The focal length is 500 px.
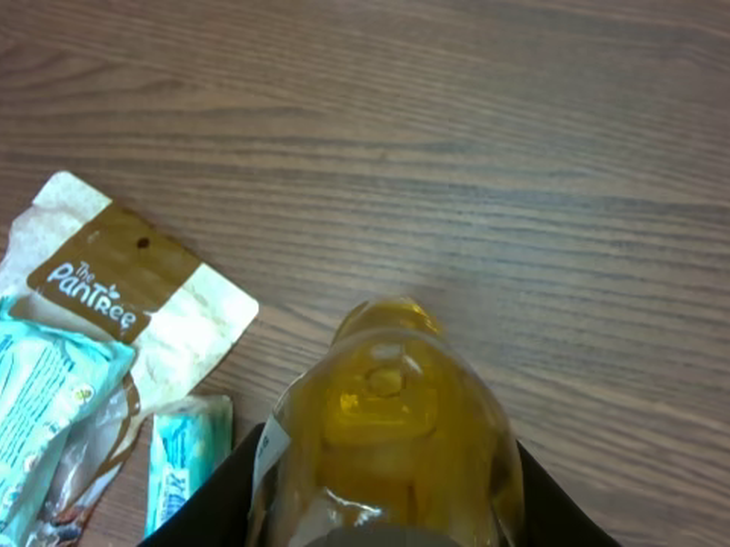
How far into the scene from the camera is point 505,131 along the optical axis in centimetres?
29.0

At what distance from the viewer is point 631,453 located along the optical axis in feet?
0.877

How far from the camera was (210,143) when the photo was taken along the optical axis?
31.5cm

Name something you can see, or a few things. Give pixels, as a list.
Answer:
- yellow bottle (387,398)

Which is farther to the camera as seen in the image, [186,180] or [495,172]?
[186,180]

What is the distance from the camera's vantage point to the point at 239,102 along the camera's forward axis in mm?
315

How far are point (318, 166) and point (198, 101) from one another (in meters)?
0.090

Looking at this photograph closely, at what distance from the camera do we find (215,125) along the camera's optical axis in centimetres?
31.6

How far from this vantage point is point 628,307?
0.273 metres

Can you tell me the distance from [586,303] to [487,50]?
163mm

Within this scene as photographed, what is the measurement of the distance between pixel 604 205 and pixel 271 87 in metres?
0.216

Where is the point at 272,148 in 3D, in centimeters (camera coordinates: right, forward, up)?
(-5.7, 30.9, 7.8)

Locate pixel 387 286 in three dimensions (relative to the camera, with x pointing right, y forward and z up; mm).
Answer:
(14, 293, -8)

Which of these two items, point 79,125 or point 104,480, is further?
point 79,125

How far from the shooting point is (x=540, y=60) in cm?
29.1

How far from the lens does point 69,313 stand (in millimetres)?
281

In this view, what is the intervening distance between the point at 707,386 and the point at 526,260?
123mm

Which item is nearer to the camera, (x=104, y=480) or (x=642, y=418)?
(x=642, y=418)
